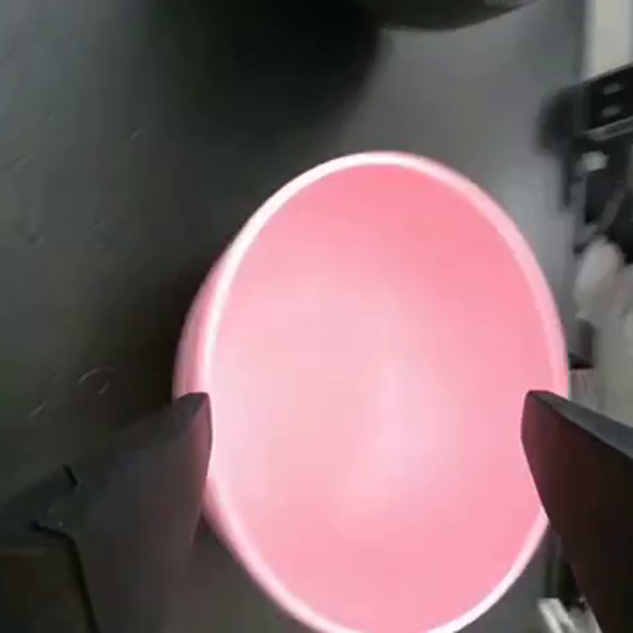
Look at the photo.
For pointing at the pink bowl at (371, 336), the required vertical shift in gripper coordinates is down.
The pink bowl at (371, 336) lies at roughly 0.236 m from the camera.
